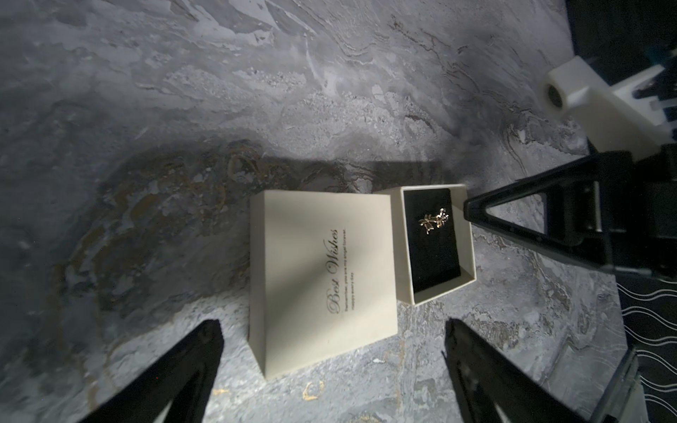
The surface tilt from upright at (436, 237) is 87°.
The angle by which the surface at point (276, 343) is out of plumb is 89°.
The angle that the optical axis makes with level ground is 59°.
